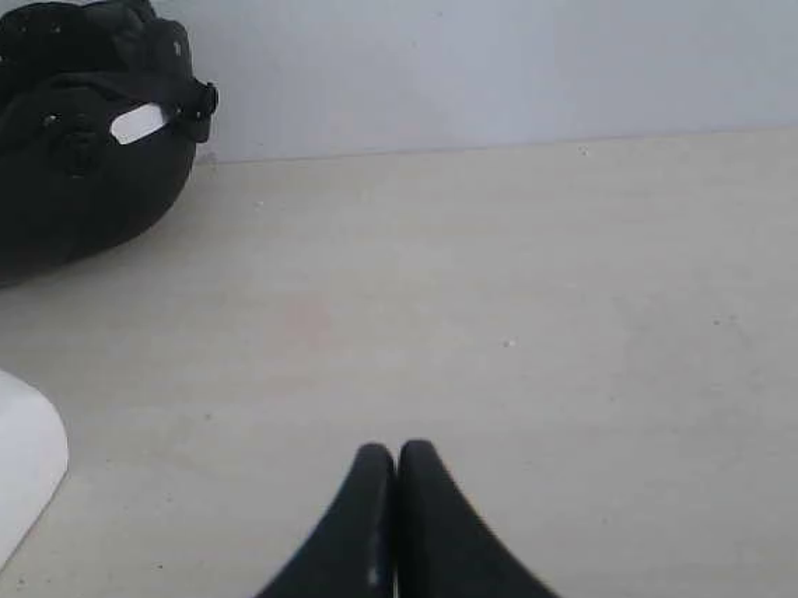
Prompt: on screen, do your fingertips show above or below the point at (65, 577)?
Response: above

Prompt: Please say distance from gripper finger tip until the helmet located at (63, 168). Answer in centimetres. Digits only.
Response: 38.1

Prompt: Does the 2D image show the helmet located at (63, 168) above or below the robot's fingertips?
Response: above

